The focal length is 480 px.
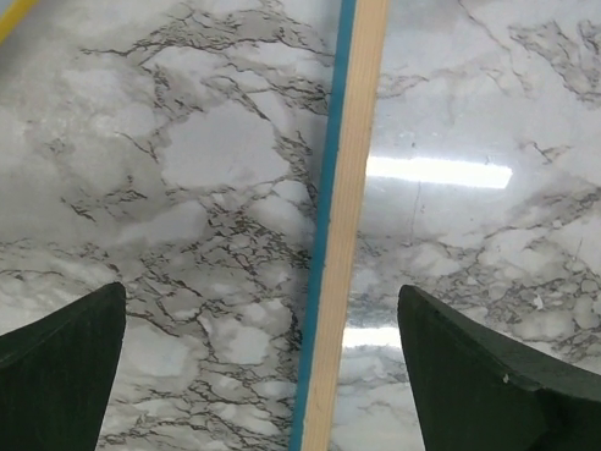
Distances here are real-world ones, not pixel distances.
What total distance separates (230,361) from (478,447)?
6.63 inches

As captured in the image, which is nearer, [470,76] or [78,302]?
[78,302]

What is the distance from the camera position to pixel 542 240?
0.276 m

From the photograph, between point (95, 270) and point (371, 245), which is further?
point (371, 245)

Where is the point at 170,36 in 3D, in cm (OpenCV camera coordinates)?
(-5.6, -8.2, 20.6)

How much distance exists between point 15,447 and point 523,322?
0.271m

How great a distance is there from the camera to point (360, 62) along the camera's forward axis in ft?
0.751

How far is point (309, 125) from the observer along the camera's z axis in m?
0.229

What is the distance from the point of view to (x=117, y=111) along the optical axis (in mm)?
206

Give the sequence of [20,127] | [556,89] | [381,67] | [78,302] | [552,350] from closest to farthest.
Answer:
[78,302], [20,127], [381,67], [556,89], [552,350]

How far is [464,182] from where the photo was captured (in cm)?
25.6

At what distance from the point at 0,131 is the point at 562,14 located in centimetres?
27.6

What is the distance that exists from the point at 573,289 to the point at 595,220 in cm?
4.2

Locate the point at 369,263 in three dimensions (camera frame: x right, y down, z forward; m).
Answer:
(0.036, 0.020, 0.251)

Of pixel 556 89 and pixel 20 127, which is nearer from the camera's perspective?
pixel 20 127

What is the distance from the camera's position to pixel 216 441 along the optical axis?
248 millimetres

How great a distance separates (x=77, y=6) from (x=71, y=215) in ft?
0.288

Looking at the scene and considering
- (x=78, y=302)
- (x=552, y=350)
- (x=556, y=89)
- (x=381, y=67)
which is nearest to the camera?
(x=78, y=302)

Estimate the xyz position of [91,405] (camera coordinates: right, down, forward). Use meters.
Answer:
(-0.053, 0.046, 0.118)

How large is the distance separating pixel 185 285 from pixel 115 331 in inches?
3.60

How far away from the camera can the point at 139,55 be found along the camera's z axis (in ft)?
0.670

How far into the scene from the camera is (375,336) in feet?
0.853

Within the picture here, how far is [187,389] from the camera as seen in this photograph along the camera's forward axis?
0.238 m
